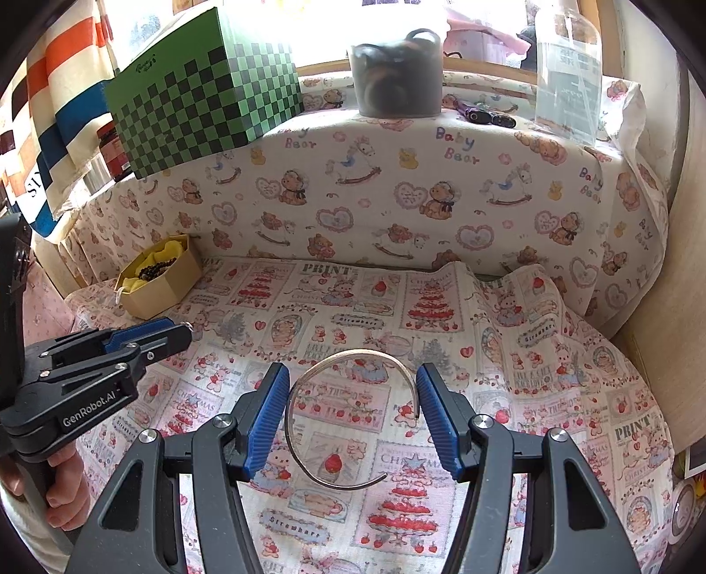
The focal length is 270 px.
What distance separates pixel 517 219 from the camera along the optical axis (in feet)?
0.665

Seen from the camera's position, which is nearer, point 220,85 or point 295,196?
point 220,85

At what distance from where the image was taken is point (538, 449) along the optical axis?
6.0 cm

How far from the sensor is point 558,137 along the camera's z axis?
0.491ft

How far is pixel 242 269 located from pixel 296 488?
246 millimetres

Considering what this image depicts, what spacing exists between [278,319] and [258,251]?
113 millimetres

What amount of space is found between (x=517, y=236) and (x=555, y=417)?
0.529 feet

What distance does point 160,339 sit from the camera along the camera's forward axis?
5.52 inches

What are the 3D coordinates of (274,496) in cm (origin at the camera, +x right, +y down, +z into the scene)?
(-4.8, 12.2, 13.0)

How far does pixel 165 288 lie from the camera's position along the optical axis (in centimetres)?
24.5

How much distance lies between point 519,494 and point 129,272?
18.50 inches

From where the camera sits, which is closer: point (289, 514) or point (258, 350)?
point (289, 514)

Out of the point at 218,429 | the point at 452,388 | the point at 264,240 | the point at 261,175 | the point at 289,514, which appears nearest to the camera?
the point at 218,429

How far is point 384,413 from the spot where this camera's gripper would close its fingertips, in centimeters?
6.1

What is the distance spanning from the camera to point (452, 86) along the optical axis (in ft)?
0.708

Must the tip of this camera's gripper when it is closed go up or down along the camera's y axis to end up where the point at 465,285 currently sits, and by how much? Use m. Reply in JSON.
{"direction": "up", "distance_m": 0.047}

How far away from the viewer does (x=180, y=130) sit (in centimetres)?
17.2

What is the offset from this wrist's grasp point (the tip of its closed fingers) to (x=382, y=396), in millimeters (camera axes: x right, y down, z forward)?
(19, 32, 49)

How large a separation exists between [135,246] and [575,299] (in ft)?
2.072

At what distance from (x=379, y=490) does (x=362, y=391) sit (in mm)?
71

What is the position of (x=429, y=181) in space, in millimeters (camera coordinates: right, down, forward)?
(63, -96, 203)

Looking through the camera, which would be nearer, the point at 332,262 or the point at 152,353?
the point at 152,353

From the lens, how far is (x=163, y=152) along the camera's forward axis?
0.191 m

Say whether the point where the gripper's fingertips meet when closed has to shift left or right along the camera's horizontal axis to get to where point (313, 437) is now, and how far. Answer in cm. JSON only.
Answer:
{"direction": "left", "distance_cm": 2.7}

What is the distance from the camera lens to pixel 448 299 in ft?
0.746

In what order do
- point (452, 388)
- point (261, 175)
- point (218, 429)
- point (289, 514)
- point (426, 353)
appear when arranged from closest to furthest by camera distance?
point (218, 429) → point (289, 514) → point (452, 388) → point (426, 353) → point (261, 175)

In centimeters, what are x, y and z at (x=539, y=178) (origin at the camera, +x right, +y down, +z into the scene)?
(15.4, -9.8, 16.9)
